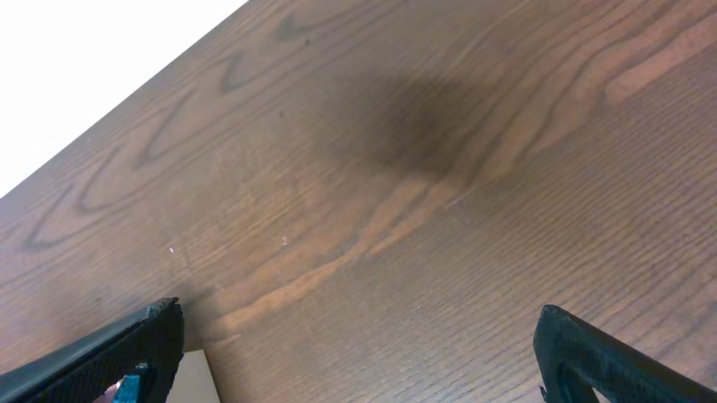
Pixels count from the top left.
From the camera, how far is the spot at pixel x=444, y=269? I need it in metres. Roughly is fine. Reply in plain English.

The camera sees the spot at pixel x=444, y=269 at a depth of 0.29 m.

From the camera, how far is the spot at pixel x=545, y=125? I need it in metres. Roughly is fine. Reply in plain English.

The camera sees the spot at pixel x=545, y=125 at a depth of 0.29 m.

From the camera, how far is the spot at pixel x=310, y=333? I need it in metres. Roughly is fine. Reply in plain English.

The camera sees the spot at pixel x=310, y=333 at a depth of 0.31 m.

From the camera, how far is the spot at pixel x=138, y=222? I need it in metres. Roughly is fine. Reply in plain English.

The camera sees the spot at pixel x=138, y=222 at a depth of 0.41 m.

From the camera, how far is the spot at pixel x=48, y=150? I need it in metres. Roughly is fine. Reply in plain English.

The camera sees the spot at pixel x=48, y=150 at a depth of 0.48 m.

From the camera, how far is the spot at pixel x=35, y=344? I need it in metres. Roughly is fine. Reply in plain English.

The camera sees the spot at pixel x=35, y=344 at a depth of 0.42 m.

